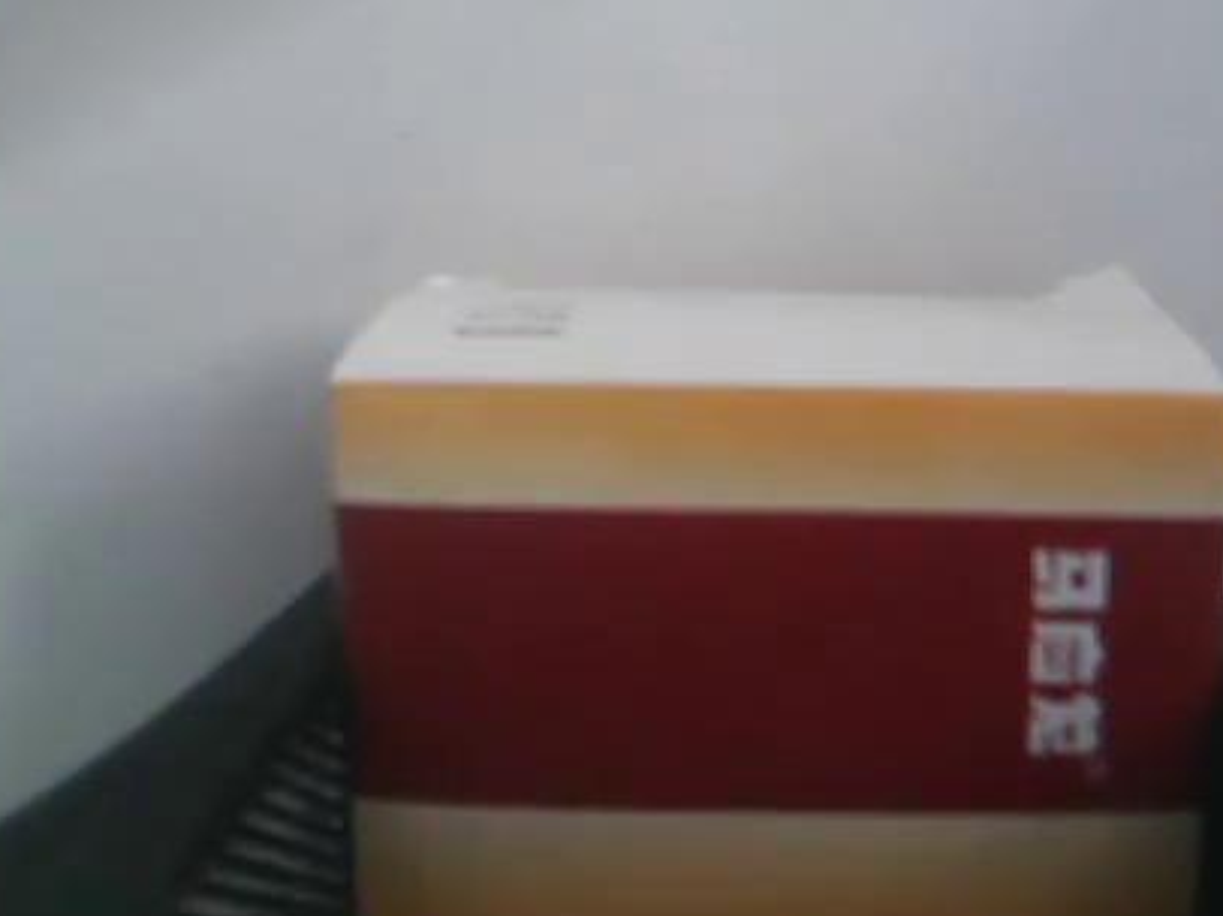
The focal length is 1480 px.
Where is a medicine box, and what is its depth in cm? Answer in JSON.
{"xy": [778, 652], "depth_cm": 9.2}
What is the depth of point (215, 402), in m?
0.128
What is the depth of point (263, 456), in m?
0.129
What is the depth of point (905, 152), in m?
0.135
